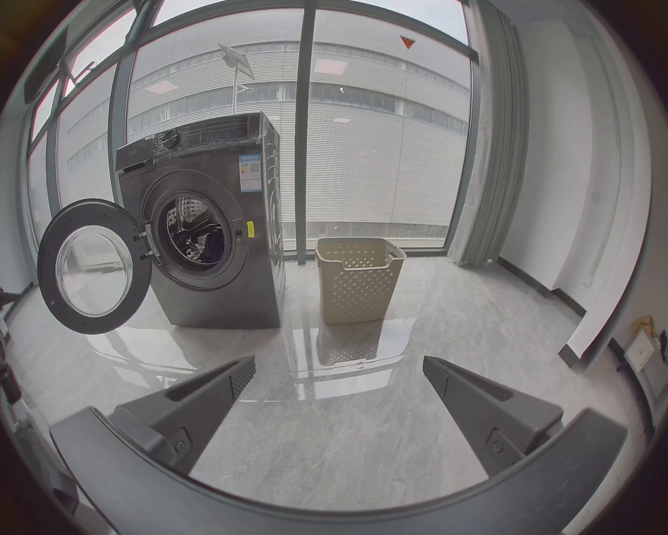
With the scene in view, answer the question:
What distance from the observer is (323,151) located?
1.079m

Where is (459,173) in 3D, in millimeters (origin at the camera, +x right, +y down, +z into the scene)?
(1153, -859, 1343)

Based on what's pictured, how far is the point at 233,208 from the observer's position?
514 millimetres

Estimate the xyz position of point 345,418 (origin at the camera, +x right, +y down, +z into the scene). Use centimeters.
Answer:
(3.5, 48.9, 47.6)

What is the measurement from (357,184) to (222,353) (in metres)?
1.319

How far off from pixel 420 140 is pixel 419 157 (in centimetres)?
13.7

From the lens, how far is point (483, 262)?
59.25 inches

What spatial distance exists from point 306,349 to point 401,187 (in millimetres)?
1330

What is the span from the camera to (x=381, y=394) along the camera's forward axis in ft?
1.811

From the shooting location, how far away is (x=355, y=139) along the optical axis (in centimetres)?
107.3

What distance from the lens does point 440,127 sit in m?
1.102

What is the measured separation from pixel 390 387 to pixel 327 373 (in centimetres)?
24.2

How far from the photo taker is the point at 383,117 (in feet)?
3.319

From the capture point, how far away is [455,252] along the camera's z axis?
1.500 m

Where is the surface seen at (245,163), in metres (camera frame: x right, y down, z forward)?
(-0.259, -0.303, 0.451)

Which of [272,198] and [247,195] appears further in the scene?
[272,198]

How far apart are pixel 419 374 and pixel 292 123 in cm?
153.1

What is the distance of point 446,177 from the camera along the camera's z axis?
1339 mm

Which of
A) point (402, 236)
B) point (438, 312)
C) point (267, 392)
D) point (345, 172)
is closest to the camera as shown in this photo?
point (267, 392)

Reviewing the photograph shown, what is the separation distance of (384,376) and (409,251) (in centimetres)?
124.2

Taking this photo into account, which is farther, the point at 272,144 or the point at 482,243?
the point at 482,243

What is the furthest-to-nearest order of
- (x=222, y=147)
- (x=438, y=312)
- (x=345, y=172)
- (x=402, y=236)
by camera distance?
(x=402, y=236), (x=345, y=172), (x=438, y=312), (x=222, y=147)

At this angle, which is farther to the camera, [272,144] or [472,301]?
[472,301]
